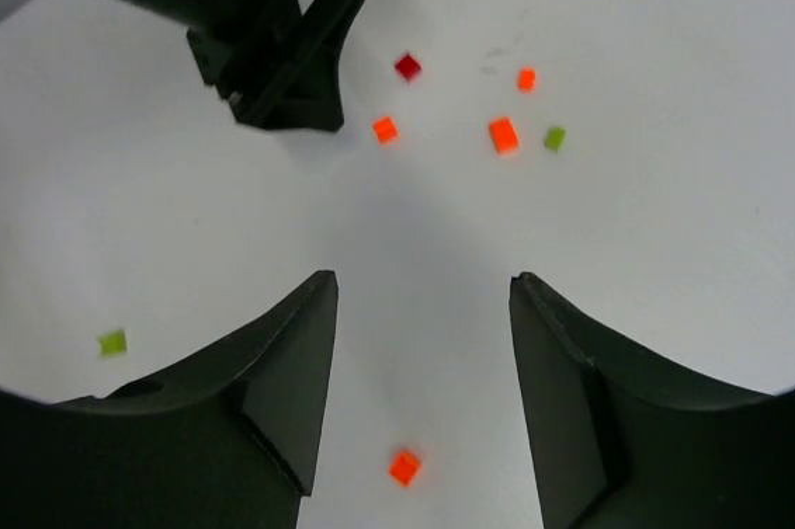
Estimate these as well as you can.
can u tell if the orange brick at <502, 131> is left or right of gripper Answer: Right
How far sideways must you move the gripper to be aligned with the green lego at <555, 135>? Answer: 9.6 cm to the right
What's the distance from my viewpoint to the green lego at <555, 135>? Answer: 41.0 cm
